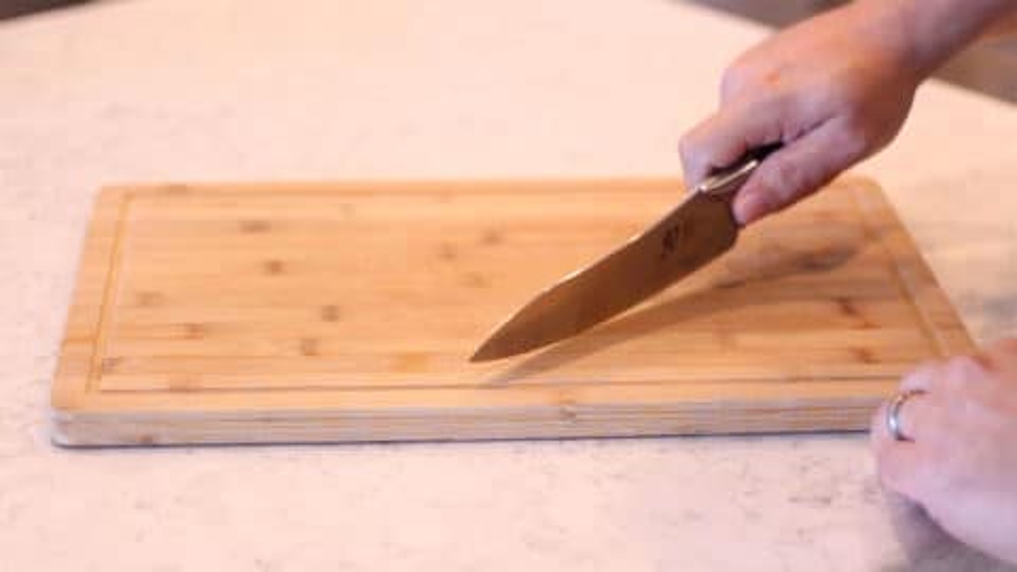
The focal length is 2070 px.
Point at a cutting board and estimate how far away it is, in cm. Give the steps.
Pixel: (441, 287)
Endpoints: (73, 318), (956, 318)
Size in pixels = 956 − 73 = 883 px
True size ≈ 43.0 cm
Depth = focal length × true size / size in pixels = 2070 × 43.0 / 883 = 100.8 cm
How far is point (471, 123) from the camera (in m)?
1.234
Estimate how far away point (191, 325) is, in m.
0.993
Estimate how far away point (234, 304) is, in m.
1.010
